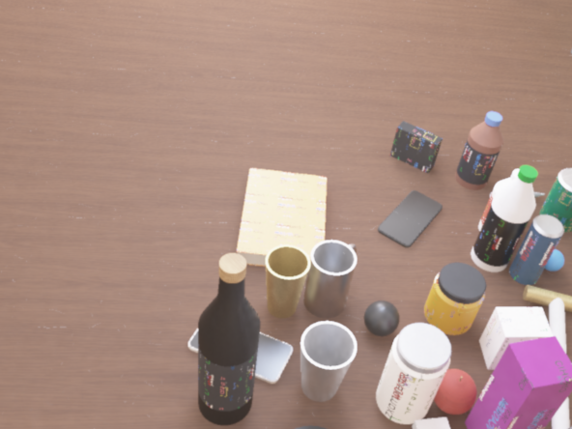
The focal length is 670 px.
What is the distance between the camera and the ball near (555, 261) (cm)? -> About 117.6 centimetres from the camera.
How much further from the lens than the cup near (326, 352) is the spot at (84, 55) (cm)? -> Depth difference is 55.4 centimetres.
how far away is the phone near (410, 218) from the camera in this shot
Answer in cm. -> About 125.5 centimetres.
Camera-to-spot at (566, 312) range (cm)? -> 113.7 centimetres.
